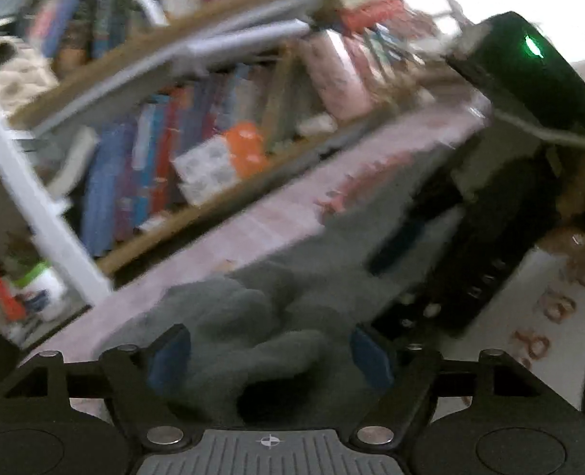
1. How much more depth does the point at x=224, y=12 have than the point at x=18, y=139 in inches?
3.3 in
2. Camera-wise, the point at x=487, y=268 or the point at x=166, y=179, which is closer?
the point at x=487, y=268
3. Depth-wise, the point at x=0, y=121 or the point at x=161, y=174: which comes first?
the point at x=0, y=121
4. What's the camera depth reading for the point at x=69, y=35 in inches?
17.4 in
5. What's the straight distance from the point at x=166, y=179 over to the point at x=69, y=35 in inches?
12.5 in
